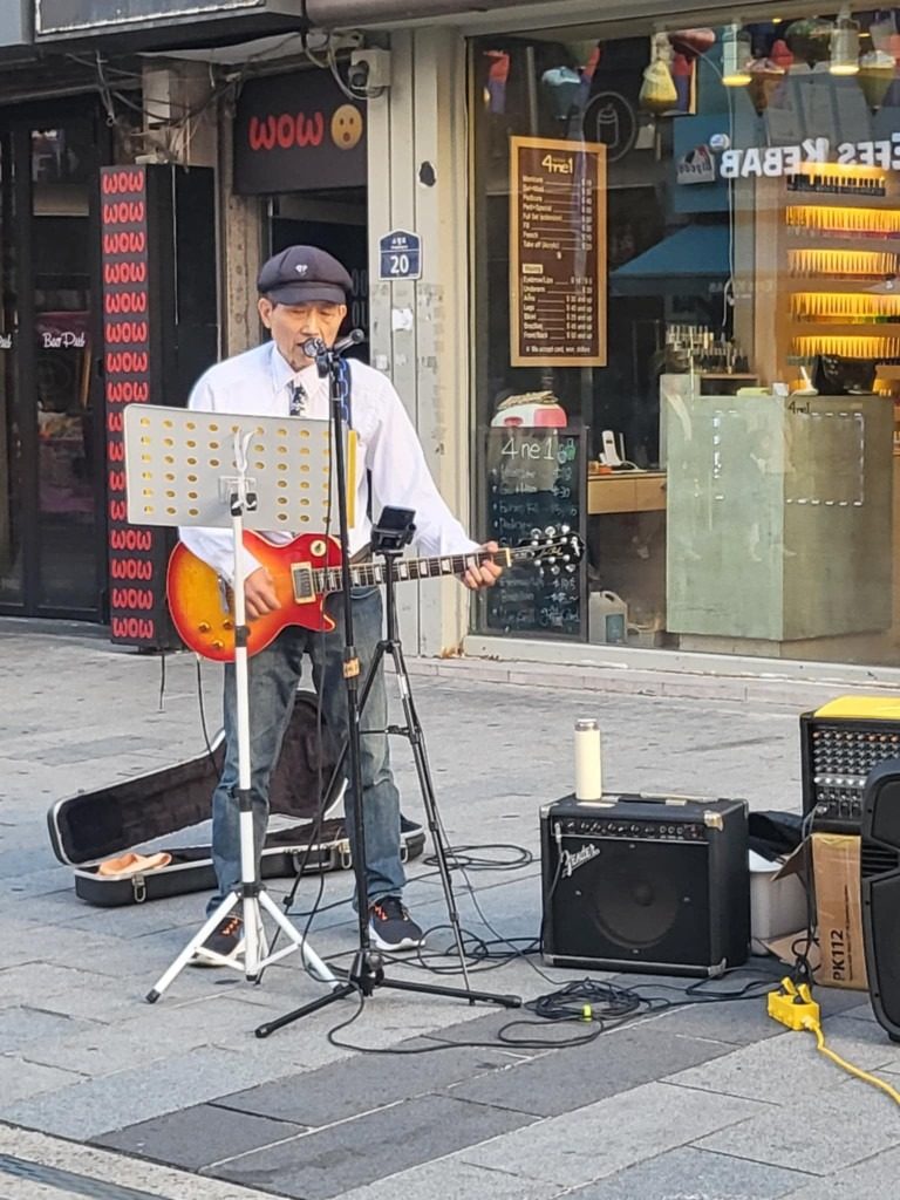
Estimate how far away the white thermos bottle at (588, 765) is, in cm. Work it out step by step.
Opposite edges: (587, 718), (589, 801)
True size across the view ≈ 23.7 cm
Size in pixels = √((589 − 587)² + (801 − 718)²) = 83 px
Focal length ≈ 2170 px
Distance = focal length × true size / size in pixels = 2170 × 23.7 / 83 = 619.6 cm
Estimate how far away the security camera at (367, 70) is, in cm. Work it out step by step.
Opposite edges: (369, 48), (369, 91)
True size across the view ≈ 23.4 cm
Size in pixels = 91 − 48 = 43 px
Distance = focal length × true size / size in pixels = 2170 × 23.4 / 43 = 1180.9 cm
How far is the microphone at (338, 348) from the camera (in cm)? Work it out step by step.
Opposite edges: (302, 351), (365, 338)
True size across the view ≈ 17.1 cm
Size in pixels = √((365 − 302)² + (351 − 338)²) = 64 px
Distance = focal length × true size / size in pixels = 2170 × 17.1 / 64 = 579.8 cm
